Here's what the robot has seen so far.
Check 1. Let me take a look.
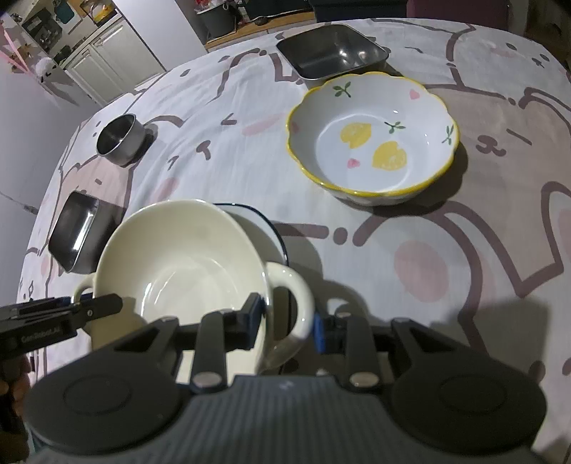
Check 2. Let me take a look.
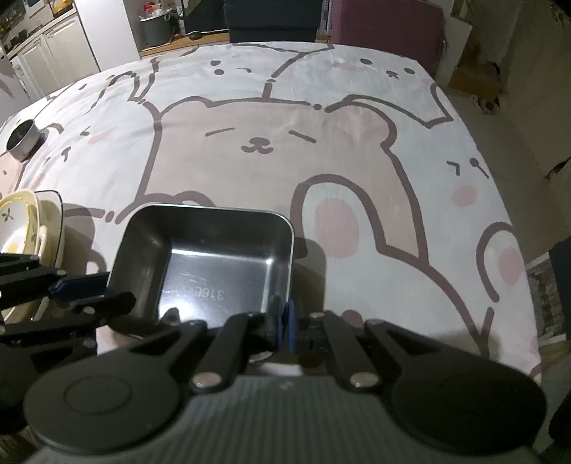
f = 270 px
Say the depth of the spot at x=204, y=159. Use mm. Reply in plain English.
The camera is separated from the spot at x=204, y=159 by 279 millimeters.
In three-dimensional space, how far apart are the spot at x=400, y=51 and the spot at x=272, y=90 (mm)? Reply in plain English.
The vector from the spot at x=400, y=51 to the spot at x=272, y=90 has a length of 1722 millimeters.
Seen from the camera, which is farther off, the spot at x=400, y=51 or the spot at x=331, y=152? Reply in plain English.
Of the pair the spot at x=400, y=51 and the spot at x=331, y=152, the one farther out is the spot at x=400, y=51.
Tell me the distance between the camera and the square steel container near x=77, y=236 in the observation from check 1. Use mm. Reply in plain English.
The camera is separated from the square steel container near x=77, y=236 in the observation from check 1 by 333 millimeters.
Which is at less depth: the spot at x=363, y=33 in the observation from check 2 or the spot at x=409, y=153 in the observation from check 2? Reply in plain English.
Weighing the spot at x=363, y=33 in the observation from check 2 against the spot at x=409, y=153 in the observation from check 2 for camera distance, the nearer is the spot at x=409, y=153 in the observation from check 2.
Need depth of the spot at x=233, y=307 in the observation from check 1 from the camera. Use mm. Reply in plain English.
Seen from the camera, the spot at x=233, y=307 in the observation from check 1 lies at a depth of 183 millimeters.
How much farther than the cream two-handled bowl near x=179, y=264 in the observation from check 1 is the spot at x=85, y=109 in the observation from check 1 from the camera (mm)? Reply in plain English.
The depth of the spot at x=85, y=109 in the observation from check 1 exceeds that of the cream two-handled bowl near x=179, y=264 in the observation from check 1 by 611 millimeters.
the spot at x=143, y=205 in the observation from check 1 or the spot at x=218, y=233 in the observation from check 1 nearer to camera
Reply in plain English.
Of the spot at x=143, y=205 in the observation from check 1 and the spot at x=218, y=233 in the observation from check 1, nearest the camera position is the spot at x=218, y=233 in the observation from check 1.
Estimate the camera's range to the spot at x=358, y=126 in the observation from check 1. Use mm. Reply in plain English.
Relative to the camera, the spot at x=358, y=126 in the observation from check 1 sits at a depth of 238 millimeters.
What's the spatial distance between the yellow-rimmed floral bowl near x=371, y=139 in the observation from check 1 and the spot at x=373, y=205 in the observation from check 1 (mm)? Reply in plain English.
The estimated distance from the spot at x=373, y=205 in the observation from check 1 to the yellow-rimmed floral bowl near x=371, y=139 in the observation from check 1 is 73 millimeters.
